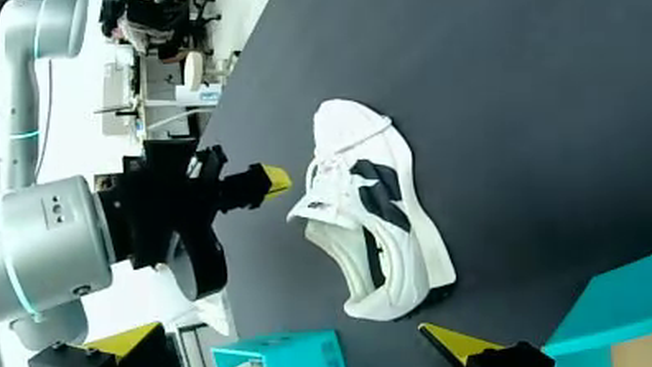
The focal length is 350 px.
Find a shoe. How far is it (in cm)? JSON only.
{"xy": [363, 211], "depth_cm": 35.5}
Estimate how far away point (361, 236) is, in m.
0.401
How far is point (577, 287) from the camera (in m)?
0.224
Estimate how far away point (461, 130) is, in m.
0.328
